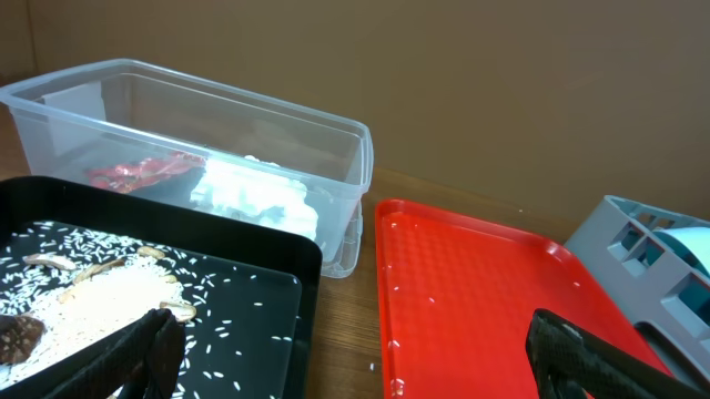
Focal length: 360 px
Is the tool tip closer to the black tray seen at (x=277, y=299) or the red tray seen at (x=477, y=299)?
Answer: The black tray is nearest.
